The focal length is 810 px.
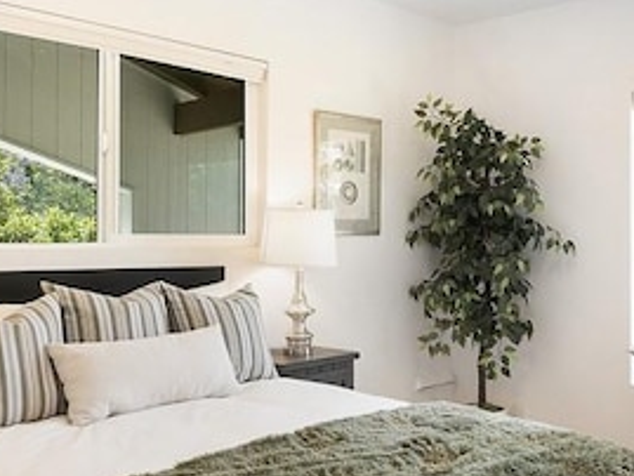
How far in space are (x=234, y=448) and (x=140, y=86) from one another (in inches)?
74.4

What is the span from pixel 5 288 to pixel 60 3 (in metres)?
1.09

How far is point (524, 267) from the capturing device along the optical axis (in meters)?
4.18

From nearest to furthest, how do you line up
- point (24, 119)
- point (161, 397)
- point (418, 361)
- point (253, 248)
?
1. point (161, 397)
2. point (24, 119)
3. point (253, 248)
4. point (418, 361)

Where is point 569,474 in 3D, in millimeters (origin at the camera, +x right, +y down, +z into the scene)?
(616, 577, 1920)

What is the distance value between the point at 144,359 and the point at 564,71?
2761mm

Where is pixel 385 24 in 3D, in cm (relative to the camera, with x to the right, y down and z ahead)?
(38, -116, 434)

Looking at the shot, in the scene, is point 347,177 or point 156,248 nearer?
point 156,248

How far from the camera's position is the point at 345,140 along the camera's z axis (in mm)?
4152

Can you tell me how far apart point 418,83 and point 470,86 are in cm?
33

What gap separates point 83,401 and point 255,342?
0.82m

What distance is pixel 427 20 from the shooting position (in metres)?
4.58

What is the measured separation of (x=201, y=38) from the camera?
3568mm

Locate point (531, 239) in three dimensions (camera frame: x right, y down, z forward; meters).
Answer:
(1.17, 0.01, 4.30)

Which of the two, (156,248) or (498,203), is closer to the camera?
(156,248)

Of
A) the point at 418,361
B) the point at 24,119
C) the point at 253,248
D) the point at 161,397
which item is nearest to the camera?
the point at 161,397

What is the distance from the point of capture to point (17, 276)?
2.99 m

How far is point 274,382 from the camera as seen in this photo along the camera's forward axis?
3047mm

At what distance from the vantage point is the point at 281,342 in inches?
152

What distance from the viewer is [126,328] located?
2.80 metres

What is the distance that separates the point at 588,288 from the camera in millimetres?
4108

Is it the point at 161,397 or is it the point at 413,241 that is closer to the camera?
the point at 161,397

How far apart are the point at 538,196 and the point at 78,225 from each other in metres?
2.34
